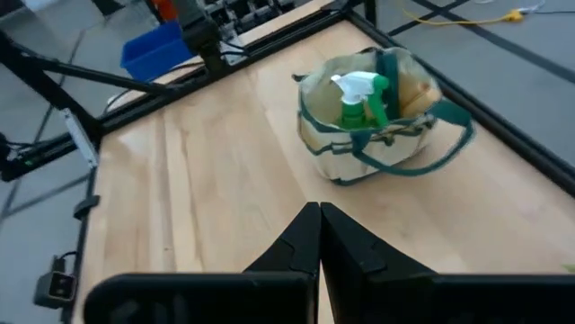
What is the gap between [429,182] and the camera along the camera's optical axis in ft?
1.404

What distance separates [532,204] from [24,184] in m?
3.109

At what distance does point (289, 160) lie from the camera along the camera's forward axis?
0.532m

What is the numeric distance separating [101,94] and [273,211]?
2989mm

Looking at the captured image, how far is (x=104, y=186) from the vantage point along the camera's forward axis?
64.2cm

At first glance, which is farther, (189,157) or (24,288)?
(24,288)

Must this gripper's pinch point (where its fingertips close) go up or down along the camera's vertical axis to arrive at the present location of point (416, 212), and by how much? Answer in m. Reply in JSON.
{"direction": "down", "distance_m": 0.049}

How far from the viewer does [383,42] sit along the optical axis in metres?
0.644

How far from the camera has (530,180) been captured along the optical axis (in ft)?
1.271

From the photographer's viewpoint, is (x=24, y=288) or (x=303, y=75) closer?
(x=303, y=75)

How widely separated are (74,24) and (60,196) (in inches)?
133.13

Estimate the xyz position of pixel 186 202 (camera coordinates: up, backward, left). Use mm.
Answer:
(-72, -543, 192)

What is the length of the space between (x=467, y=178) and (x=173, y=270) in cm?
46.9

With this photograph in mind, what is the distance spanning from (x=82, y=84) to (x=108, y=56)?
1.486ft

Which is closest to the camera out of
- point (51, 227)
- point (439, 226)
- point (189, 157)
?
point (439, 226)

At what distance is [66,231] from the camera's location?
72.04 inches

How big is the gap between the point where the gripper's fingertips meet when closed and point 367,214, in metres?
0.339

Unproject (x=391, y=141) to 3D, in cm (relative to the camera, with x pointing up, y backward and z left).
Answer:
(3.0, -37.8, -13.4)

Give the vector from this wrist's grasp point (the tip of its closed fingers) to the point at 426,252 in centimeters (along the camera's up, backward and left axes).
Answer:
(-9.5, -26.3, -16.7)

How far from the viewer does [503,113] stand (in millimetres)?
1443

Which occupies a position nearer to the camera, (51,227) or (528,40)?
(528,40)

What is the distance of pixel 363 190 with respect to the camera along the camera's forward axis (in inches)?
17.79

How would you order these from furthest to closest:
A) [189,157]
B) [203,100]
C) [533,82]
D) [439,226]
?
[533,82], [203,100], [189,157], [439,226]

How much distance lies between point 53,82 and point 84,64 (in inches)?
132.84

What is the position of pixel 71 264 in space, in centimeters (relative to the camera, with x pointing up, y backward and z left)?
(-18.5, -53.3, 40.4)

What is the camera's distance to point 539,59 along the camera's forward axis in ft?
5.207

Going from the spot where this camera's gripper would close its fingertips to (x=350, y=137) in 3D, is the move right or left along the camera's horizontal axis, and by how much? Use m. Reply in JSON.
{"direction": "right", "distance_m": 0.063}
